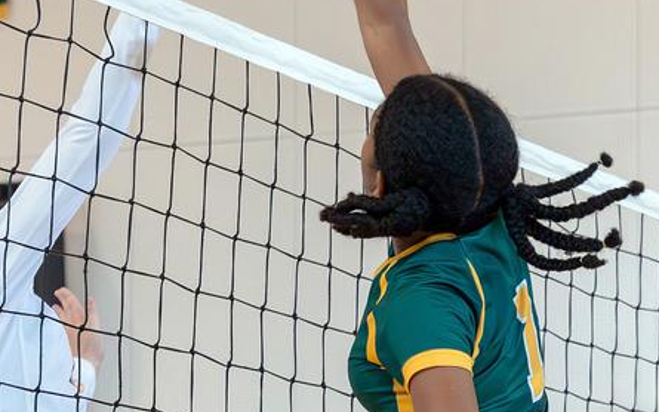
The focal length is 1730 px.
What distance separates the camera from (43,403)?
146 inches

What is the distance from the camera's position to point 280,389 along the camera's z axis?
7765mm

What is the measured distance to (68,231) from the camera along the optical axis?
802 cm

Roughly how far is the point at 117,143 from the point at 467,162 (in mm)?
1379

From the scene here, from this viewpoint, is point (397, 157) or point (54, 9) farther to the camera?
point (54, 9)

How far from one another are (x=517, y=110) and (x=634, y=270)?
0.86m

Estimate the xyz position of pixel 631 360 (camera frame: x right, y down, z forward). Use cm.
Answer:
(124, 64, 725)

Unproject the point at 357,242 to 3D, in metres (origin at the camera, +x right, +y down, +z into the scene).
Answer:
(0.12, 0.16, 7.64)

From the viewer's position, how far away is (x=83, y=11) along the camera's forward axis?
8190mm

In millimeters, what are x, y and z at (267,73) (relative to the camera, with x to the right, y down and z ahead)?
(-279, -596, 7790)

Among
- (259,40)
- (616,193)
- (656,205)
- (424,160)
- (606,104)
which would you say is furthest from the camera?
(606,104)

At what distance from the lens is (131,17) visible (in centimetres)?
352

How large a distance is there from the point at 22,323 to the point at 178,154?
14.6 ft

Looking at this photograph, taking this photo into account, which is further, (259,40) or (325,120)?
(325,120)

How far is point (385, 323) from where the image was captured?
227cm

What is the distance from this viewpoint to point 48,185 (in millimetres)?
3484

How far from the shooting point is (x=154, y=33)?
3577 millimetres

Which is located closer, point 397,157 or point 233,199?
point 397,157

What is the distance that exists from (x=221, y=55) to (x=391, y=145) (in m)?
5.72

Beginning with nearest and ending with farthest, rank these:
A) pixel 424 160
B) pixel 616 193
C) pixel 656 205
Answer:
pixel 424 160, pixel 616 193, pixel 656 205

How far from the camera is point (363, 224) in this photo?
7.74 ft

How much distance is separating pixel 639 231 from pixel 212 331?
194 centimetres

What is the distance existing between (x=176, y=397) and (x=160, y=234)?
76cm
